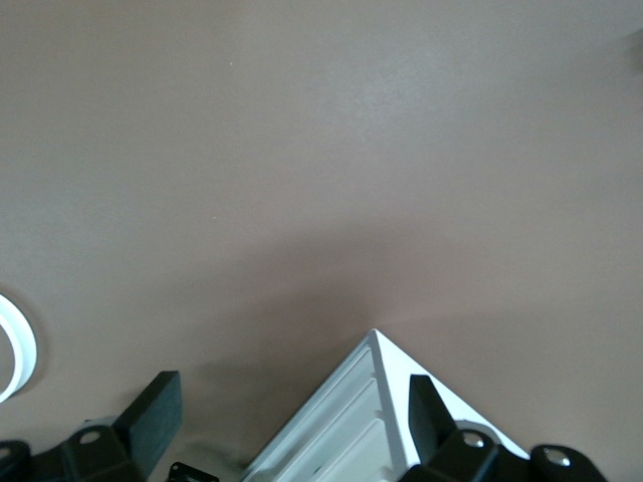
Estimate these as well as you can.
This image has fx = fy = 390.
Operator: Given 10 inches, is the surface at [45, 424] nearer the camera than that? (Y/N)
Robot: N.
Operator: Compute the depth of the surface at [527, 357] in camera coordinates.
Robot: ~18.0 inches.
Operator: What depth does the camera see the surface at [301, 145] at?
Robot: ~16.7 inches.
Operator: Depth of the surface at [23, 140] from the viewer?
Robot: ~17.2 inches.
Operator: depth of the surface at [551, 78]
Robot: ~15.7 inches.
